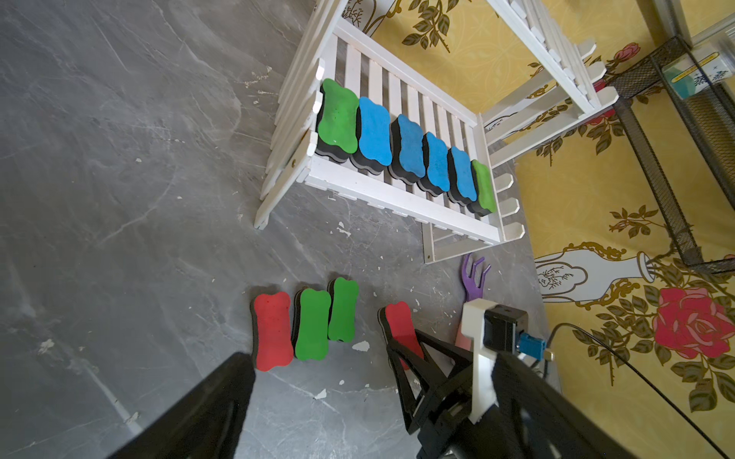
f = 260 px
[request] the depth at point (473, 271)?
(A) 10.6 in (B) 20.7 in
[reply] (B) 20.7 in
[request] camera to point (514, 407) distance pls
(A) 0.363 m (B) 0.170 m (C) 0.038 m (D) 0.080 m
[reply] (D) 0.080 m
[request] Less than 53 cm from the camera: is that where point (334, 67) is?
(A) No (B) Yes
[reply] (B) Yes
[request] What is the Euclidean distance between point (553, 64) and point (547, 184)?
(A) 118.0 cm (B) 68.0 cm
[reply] (B) 68.0 cm
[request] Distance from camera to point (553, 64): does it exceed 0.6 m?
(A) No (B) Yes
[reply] (A) No
